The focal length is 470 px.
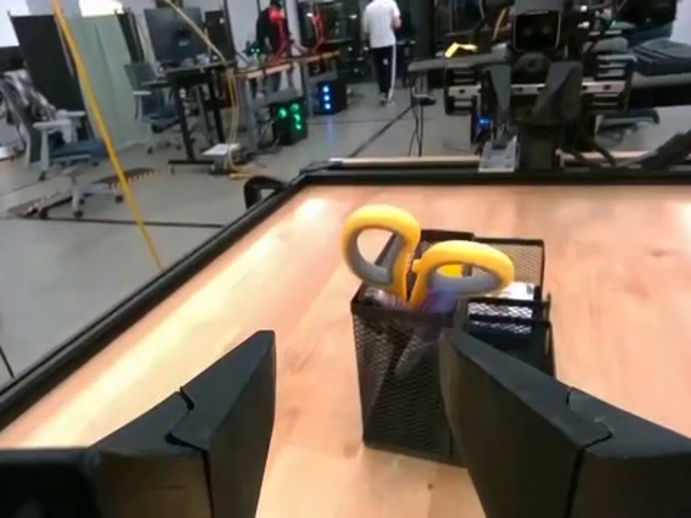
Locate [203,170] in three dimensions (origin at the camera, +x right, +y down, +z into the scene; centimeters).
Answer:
(-142.2, -88.4, 456.5)

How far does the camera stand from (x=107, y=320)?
0.420 meters

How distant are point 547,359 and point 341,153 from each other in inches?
168.48

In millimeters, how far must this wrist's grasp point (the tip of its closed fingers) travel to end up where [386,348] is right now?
142

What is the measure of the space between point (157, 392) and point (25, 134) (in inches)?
162.72

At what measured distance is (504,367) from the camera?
0.085m

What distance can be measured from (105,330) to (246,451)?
395mm

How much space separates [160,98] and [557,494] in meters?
5.931

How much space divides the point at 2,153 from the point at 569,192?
6318 millimetres

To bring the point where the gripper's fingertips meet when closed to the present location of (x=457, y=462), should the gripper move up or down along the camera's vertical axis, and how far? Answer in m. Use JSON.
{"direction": "down", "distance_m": 0.094}

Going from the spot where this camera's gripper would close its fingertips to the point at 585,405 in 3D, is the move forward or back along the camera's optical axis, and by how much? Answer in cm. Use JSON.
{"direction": "back", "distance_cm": 3.9}

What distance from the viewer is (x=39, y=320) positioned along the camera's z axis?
2186mm

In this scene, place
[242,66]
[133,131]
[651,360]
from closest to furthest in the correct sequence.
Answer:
[651,360]
[242,66]
[133,131]

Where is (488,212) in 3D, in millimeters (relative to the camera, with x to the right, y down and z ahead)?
(181, -60, 611)

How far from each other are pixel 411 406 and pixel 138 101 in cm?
595.3

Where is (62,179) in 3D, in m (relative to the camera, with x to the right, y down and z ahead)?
(-2.888, -0.817, 4.529)

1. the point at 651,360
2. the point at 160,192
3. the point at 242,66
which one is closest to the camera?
the point at 651,360

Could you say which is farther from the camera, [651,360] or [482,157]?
[482,157]

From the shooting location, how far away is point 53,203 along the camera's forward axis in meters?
3.858

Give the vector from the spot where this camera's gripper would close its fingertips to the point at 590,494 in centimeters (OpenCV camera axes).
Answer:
(2.8, 0.9, -5.1)

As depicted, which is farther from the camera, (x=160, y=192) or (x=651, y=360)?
(x=160, y=192)

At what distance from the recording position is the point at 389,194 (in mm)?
717

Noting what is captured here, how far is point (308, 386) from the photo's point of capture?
338 mm

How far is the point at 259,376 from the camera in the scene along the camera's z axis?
8.4 cm

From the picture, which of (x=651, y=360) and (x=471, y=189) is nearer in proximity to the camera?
(x=651, y=360)

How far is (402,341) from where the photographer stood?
0.795ft

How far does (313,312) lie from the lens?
0.430m
